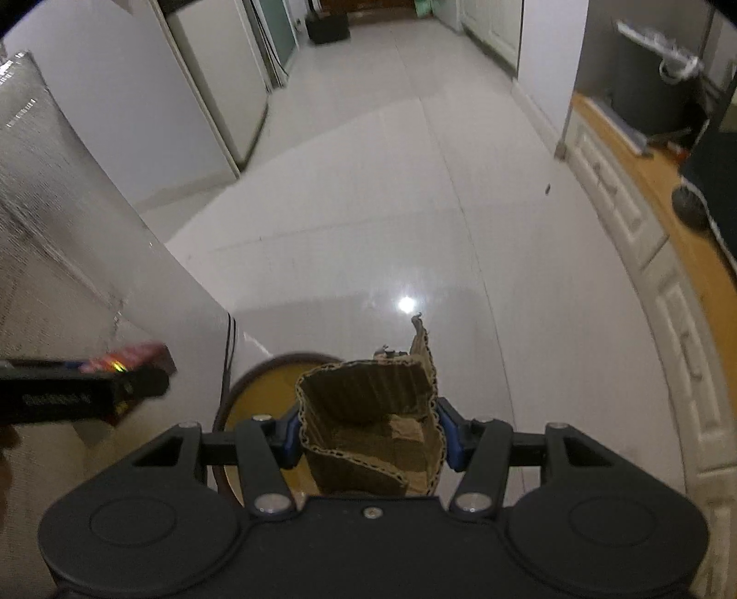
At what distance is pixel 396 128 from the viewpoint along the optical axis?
106.8cm

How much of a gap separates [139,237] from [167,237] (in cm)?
63.8

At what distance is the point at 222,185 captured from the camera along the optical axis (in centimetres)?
105.4

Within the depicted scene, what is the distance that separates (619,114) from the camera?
620 millimetres

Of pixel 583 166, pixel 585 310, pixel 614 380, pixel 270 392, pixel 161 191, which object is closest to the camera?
pixel 270 392

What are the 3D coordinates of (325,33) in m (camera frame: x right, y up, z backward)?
(-0.327, 1.809, -1.580)

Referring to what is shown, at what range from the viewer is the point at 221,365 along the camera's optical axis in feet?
2.309

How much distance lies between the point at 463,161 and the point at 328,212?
447 mm

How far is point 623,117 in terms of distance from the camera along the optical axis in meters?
0.611

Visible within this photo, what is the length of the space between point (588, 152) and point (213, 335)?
1079mm

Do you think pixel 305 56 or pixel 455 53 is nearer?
pixel 455 53

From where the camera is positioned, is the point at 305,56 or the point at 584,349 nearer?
the point at 584,349

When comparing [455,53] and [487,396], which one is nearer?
[487,396]

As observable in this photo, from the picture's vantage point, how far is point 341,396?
0.426 ft

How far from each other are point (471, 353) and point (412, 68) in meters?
1.418

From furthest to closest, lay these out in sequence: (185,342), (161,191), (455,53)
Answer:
(455,53), (161,191), (185,342)

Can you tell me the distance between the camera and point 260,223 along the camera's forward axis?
3.076 feet

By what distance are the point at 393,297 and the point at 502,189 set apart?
1.540 feet

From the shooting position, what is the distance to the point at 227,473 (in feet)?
1.293

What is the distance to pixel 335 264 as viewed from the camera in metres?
0.833

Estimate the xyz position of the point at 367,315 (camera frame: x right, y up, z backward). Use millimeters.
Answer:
(-21, 11, -762)

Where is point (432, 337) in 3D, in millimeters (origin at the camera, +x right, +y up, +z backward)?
(117, -36, -721)

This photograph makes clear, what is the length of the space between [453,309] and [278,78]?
1430mm
